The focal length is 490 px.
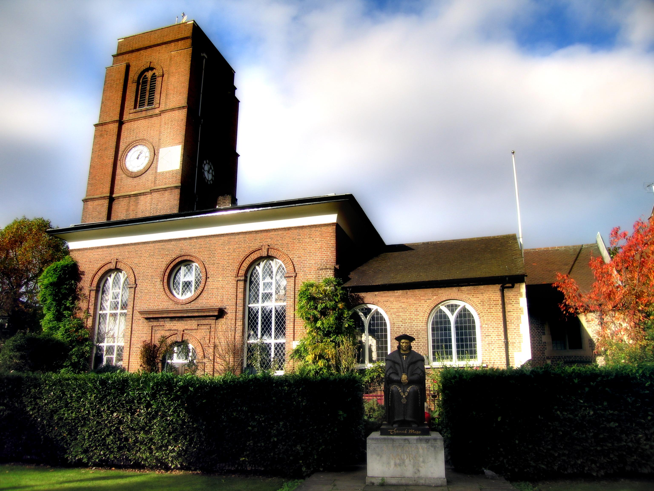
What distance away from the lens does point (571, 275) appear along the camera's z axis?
848 inches

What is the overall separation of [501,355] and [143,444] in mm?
10972

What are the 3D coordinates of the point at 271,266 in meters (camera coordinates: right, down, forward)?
(-2.13, 0.79, 18.91)

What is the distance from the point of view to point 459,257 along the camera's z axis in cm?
1855

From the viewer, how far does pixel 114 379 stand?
11.1 meters

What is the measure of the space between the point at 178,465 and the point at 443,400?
5724 millimetres

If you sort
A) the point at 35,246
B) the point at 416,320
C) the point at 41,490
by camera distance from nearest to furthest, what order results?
the point at 41,490 → the point at 416,320 → the point at 35,246

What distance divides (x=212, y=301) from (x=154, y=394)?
27.1ft

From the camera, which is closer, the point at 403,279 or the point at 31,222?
the point at 403,279

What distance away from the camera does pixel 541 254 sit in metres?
24.8

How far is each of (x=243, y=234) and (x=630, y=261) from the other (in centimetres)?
1423

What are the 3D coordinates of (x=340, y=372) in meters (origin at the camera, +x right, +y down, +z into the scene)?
(0.43, 4.01, 15.48)

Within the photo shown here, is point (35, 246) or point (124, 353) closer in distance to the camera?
point (124, 353)

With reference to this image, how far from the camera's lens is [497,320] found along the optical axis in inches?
632

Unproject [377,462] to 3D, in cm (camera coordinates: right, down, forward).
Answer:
(92, 393, 888)

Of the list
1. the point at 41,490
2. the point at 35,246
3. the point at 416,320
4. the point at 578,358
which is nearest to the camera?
the point at 41,490

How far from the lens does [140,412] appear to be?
1066 centimetres

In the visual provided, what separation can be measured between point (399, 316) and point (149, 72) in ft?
61.2

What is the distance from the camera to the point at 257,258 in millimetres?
18844

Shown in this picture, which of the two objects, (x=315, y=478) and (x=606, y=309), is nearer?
(x=315, y=478)

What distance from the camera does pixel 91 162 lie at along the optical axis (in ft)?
81.0

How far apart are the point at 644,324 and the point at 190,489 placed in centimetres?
1534

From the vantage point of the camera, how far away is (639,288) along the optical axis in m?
16.7
